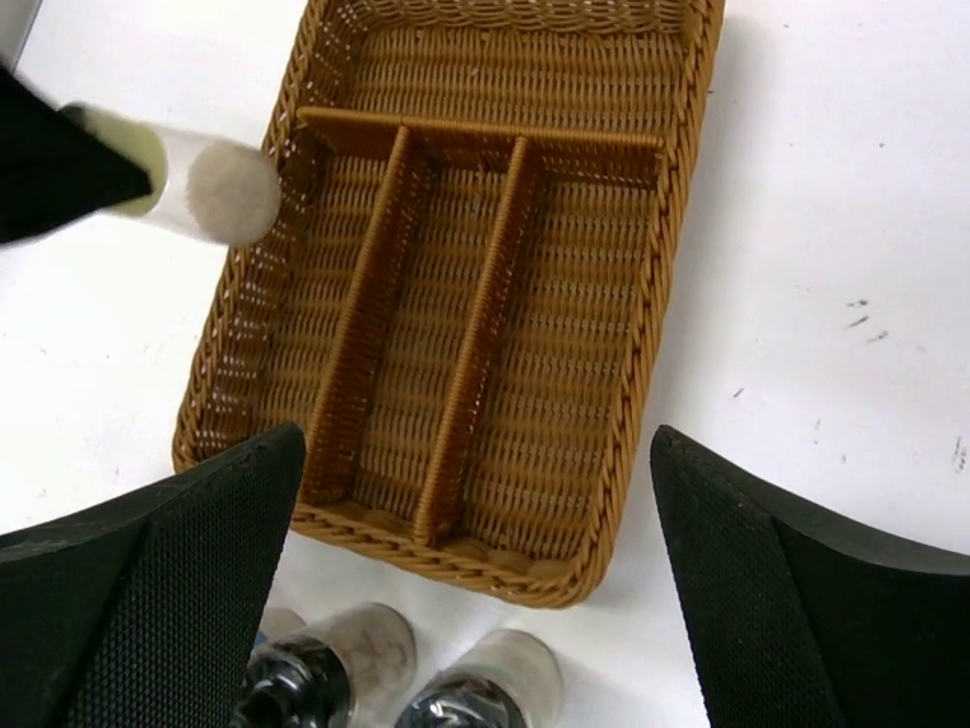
**Along the gripper's pointing direction, would the tray at (449,302) lie beyond a 500 mm advance? True or false?**
false

**Am I to the right of the tray at (449,302), meaning I should slide left? True or false?**
true

